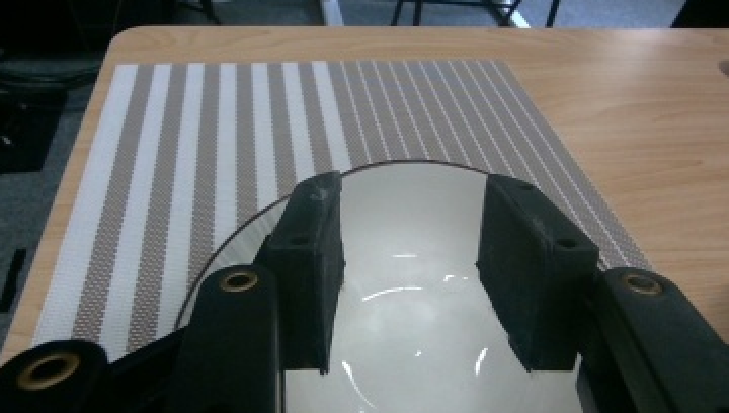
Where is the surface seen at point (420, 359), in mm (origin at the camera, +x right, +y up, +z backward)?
(23, -64, -186)

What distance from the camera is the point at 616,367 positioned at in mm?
67

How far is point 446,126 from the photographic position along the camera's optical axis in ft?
0.995

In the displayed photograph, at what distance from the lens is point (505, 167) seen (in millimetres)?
281

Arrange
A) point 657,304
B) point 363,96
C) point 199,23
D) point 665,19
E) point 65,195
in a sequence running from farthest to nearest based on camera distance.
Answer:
1. point 665,19
2. point 199,23
3. point 363,96
4. point 65,195
5. point 657,304

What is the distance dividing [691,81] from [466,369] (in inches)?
14.21

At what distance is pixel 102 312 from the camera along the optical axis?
19.6 centimetres

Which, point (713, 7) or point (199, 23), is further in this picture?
point (199, 23)

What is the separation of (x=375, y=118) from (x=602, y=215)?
0.156 metres

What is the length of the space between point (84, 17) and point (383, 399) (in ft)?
4.037

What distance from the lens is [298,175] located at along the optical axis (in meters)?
0.260

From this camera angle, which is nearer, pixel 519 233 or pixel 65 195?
pixel 519 233

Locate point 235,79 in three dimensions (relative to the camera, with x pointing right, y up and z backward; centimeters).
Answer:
(-9.2, 9.1, -31.5)

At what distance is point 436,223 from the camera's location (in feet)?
0.589

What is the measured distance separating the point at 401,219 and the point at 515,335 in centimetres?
9.5

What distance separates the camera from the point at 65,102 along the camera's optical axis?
1208mm

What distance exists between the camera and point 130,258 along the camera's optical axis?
214 millimetres

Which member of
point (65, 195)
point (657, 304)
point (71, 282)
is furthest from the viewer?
point (65, 195)

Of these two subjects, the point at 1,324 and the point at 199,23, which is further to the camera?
the point at 199,23

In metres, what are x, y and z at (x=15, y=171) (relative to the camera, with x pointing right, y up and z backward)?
(-0.818, 0.083, -1.035)

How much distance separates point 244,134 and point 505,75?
0.214m

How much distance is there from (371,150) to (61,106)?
1249 millimetres

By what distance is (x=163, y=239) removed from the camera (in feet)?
0.731
